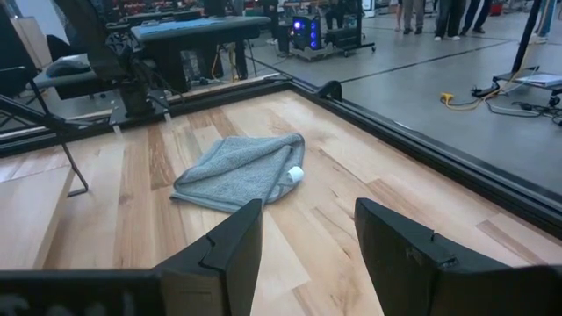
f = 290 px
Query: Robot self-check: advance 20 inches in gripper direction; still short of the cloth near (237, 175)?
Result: no
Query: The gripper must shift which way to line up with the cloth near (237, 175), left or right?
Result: left
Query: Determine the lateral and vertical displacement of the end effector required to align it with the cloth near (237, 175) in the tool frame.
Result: left: 2.9 inches, then down: 4.2 inches
